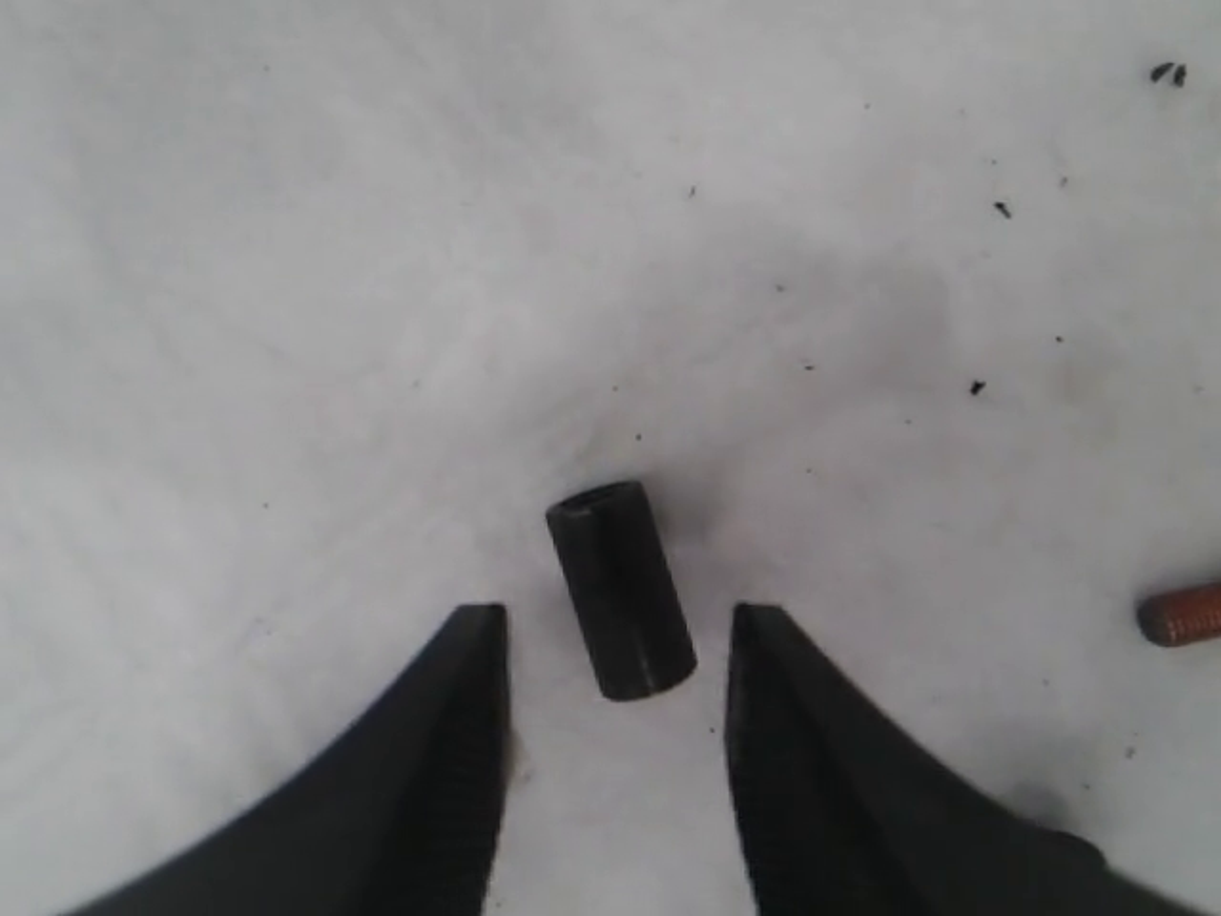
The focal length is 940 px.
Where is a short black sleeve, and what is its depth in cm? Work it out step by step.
Location: (622, 590)
Edges: (591, 491), (655, 694)
Apparent size = √((655 − 591)² + (694 − 491)²) = 213 px
True size ≈ 3.7 cm
Distance from the camera = focal length × true size ÷ apparent size = 940 × 3.7 ÷ 213 = 16.3 cm
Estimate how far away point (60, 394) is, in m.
0.160
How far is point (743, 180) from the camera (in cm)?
17.3
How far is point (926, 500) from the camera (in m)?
0.183
